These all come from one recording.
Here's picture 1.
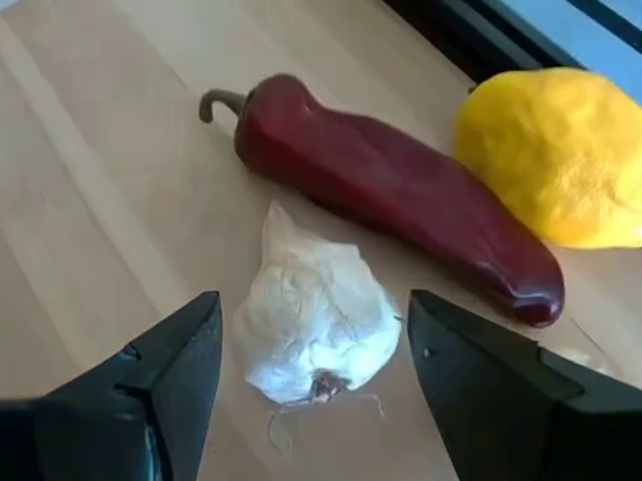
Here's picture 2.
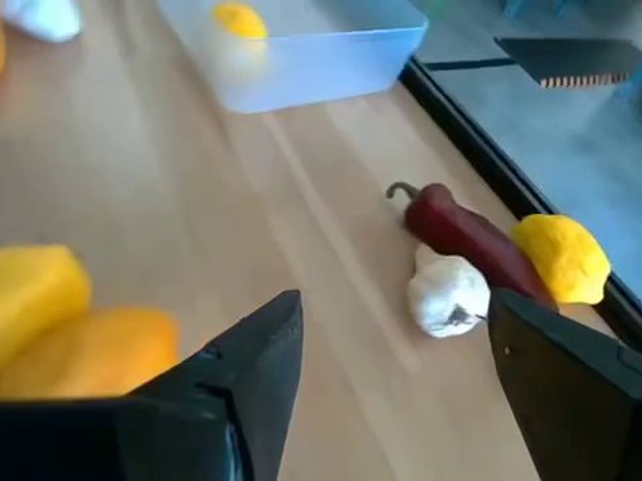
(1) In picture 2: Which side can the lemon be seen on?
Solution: right
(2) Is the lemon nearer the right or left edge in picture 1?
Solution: right
